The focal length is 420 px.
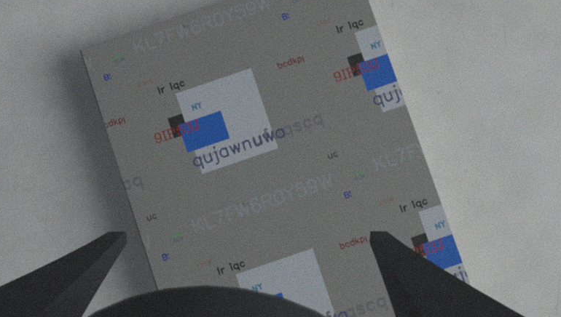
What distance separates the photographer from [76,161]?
10.04 inches

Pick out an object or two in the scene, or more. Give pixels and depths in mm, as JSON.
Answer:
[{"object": "book", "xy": [271, 148], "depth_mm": 229}]

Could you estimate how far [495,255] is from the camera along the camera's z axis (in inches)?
9.67

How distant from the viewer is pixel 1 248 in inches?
10.03

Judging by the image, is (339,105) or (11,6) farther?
(11,6)

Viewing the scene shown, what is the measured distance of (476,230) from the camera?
24.6 centimetres

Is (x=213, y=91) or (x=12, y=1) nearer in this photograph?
(x=213, y=91)

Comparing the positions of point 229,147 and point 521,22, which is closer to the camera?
point 229,147

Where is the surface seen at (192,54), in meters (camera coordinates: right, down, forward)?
(-0.048, -0.057, 0.232)

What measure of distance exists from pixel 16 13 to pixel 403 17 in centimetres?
23.5

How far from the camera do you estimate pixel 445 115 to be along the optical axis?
249 mm

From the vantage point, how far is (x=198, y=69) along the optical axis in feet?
0.760

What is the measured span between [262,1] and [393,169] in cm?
11.6

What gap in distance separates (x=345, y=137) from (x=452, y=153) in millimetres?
70

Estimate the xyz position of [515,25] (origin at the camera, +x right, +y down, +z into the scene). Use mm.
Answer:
(141, -80, 250)

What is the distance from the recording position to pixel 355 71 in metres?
0.229

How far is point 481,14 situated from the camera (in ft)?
0.822
